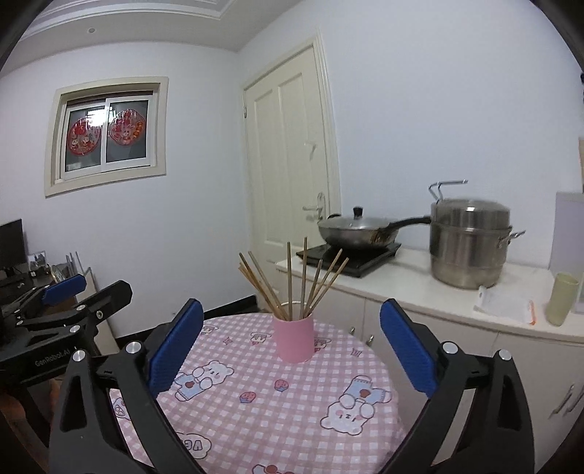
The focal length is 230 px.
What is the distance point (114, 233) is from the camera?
1.230 meters

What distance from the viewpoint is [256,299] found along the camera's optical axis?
79.67 inches

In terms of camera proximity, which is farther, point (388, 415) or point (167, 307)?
point (167, 307)

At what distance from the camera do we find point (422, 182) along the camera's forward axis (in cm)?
80.3

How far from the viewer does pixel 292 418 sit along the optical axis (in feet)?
0.872

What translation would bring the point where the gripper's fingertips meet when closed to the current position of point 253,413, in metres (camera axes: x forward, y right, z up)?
(0.149, -0.060, -0.245)

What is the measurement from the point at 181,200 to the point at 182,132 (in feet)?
1.748

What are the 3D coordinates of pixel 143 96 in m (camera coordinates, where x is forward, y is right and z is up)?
(1.247, -1.176, 1.132)

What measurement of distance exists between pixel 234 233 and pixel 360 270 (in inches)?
54.68

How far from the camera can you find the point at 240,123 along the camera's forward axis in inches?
67.94

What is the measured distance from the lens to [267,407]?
0.291 meters

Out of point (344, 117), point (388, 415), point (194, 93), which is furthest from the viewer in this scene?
point (194, 93)

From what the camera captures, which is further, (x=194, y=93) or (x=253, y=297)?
(x=253, y=297)

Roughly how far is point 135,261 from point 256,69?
69.57 inches

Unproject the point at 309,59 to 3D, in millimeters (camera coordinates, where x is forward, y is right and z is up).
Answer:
(1071, 115, 1099)

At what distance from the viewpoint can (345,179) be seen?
1103 millimetres

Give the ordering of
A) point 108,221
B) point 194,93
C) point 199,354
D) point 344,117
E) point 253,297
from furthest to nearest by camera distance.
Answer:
point 253,297 > point 194,93 > point 108,221 > point 344,117 > point 199,354

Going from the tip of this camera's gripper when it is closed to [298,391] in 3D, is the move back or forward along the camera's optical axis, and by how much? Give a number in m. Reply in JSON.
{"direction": "forward", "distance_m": 0.197}

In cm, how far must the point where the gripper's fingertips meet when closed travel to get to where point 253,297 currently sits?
198.4

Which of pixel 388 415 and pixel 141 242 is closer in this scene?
pixel 388 415

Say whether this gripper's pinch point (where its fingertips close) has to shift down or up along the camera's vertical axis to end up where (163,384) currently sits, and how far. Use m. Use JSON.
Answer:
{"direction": "down", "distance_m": 0.022}

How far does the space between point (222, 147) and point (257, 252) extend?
3.032 ft

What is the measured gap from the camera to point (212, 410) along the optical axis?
0.277m

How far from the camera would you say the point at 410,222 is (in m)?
0.551

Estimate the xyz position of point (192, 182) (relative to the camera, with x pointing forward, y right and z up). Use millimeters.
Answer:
(1574, -744, 421)

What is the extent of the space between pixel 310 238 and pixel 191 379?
1112 mm

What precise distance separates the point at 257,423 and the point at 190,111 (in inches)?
75.58
